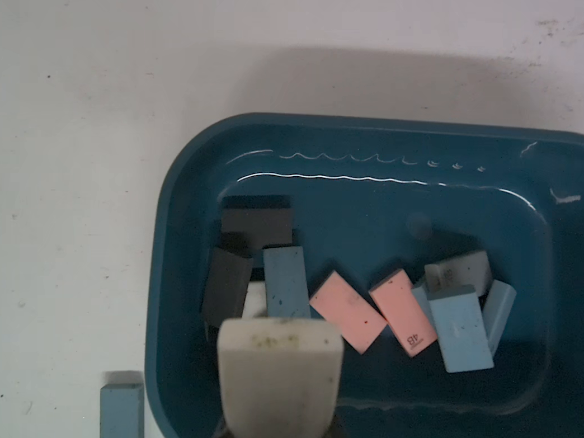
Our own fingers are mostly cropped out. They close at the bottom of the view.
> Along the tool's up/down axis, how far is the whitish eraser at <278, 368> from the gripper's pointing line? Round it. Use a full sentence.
For the arm to point straight at the whitish eraser at <278, 368>, its up/down shift in the gripper's own frame is 3 cm up.
